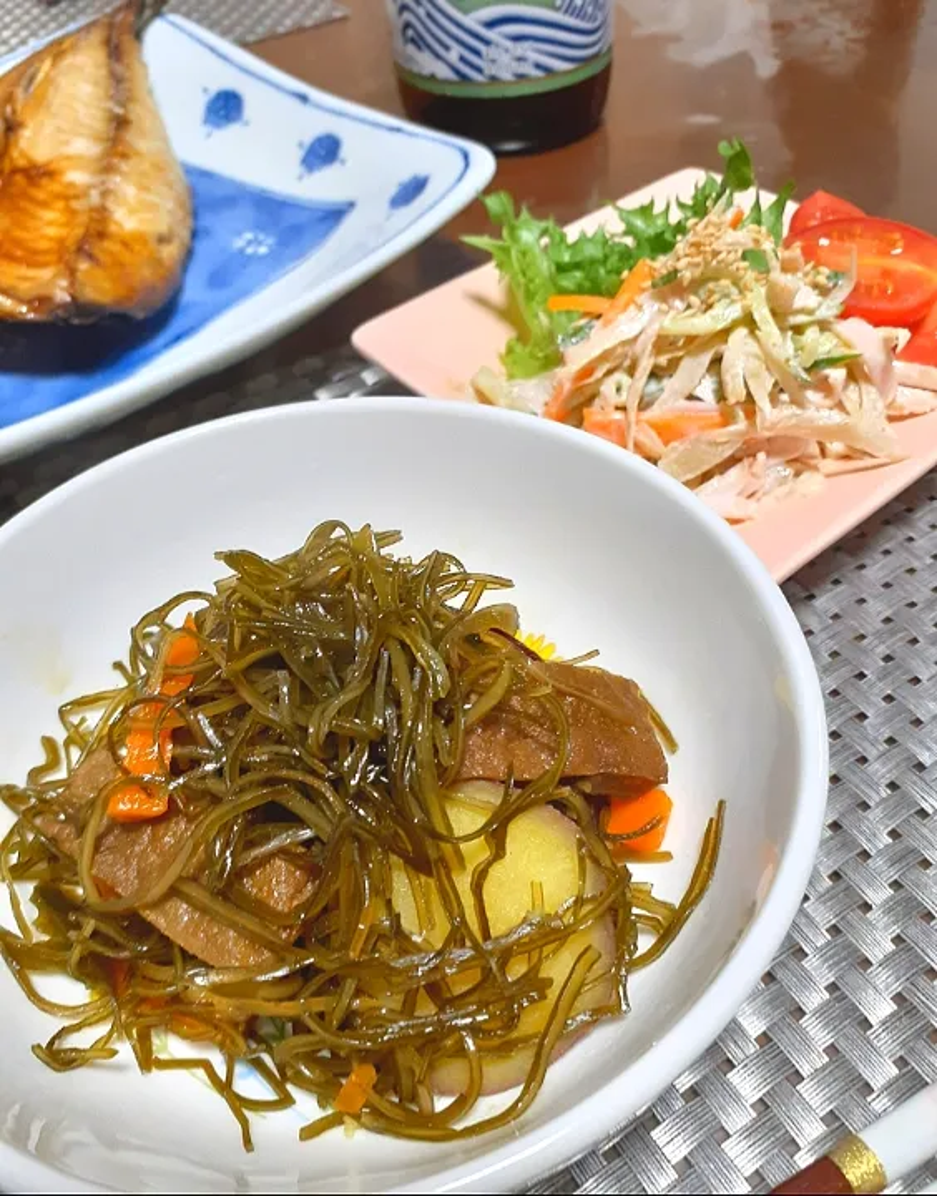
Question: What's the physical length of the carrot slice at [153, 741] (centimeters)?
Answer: about 3.7 centimetres

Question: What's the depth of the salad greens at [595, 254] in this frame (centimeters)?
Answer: about 39.2 centimetres

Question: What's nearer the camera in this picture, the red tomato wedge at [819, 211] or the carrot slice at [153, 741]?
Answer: the carrot slice

